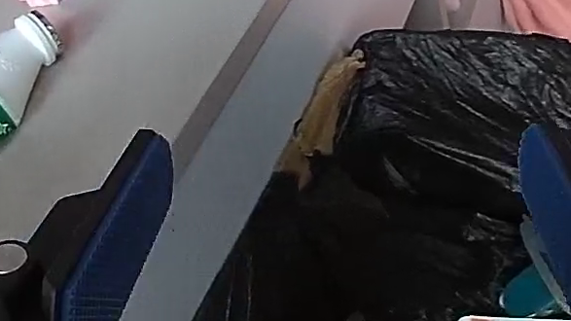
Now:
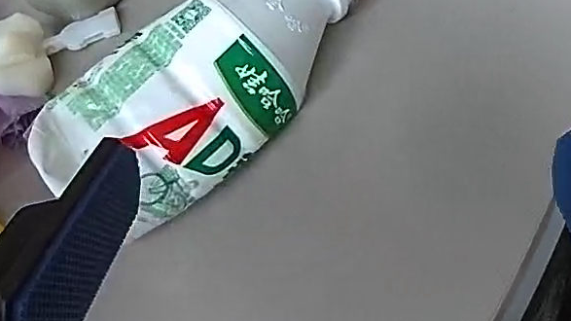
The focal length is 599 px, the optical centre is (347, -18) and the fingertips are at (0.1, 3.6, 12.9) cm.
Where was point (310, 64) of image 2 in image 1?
[27, 94]
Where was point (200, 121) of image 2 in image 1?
out of view
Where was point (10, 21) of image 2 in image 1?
out of view
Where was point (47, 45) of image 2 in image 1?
out of view
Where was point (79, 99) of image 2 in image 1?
out of view
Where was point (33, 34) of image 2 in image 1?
out of view
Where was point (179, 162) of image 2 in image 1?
out of view
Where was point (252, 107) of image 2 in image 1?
out of view
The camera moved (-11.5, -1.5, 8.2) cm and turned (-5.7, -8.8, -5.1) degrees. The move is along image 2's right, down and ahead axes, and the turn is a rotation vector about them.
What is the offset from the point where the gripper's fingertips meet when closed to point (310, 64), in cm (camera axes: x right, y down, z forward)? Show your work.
Same point in image 1: (27, 94)
Lens distortion: too large to triangulate
Estimated depth ≈ 22.4 cm
Right of the camera = (x - centre x) · depth / focal length = (310 - 347) · 22.4 / 599 = -1.4 cm
Down from the camera = (y - centre y) · depth / focal length = (64 - (-18)) · 22.4 / 599 = 3.1 cm
Offset = (right, down, depth) - fingertips = (-1.4, 3.1, 22.4) - (0.1, 3.6, 12.9) = (-1.5, -0.5, 9.5) cm
If I closed now, would that point be between the fingertips? no
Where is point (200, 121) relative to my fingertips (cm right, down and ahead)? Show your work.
Same point in image 1: out of view, so can't triangulate
Estimated depth ≈ 19.1 cm
Right of the camera ≈ -4.9 cm
Down from the camera ≈ 4.6 cm
Offset = (right, down, depth) - fingertips = (-4.9, 4.6, 19.1) - (0.1, 3.6, 12.9) = (-5.0, 1.0, 6.2) cm
If I closed now, would that point be between the fingertips? no
